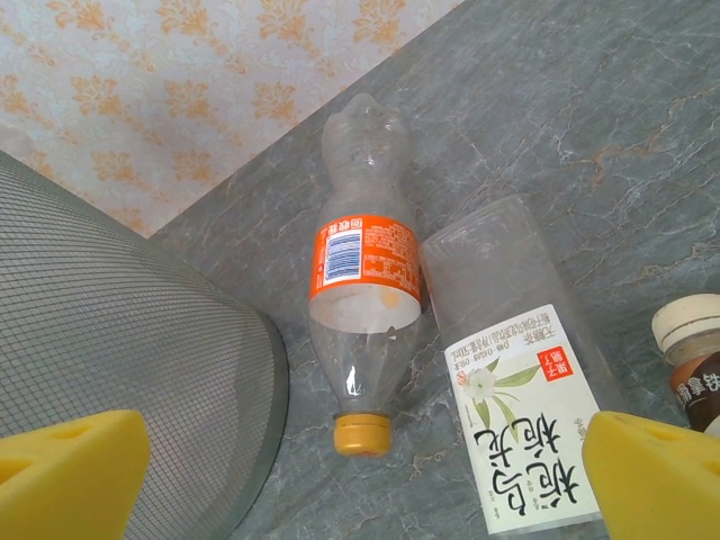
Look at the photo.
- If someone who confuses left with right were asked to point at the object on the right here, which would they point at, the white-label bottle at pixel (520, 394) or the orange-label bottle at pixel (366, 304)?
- the orange-label bottle
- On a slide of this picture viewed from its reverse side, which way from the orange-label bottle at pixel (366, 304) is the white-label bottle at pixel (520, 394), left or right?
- left
